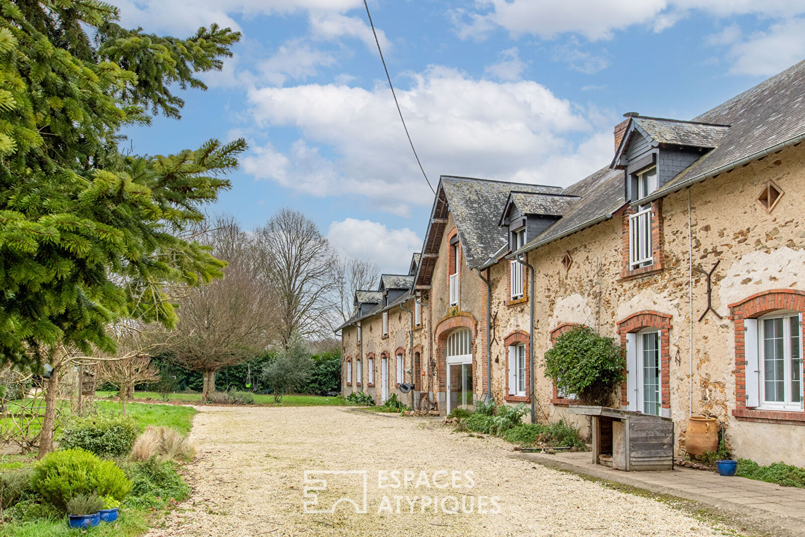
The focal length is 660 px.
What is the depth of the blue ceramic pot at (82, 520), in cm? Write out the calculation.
Endpoints: (68, 522), (99, 518)
Physical size ≈ 26.3 cm
Size in the image = sqrt((99 - 68)^2 + (522 - 518)^2) = 31 px
Depth = focal length * physical size / size in the image = 660 * 26.3 / 31 = 559.9 cm
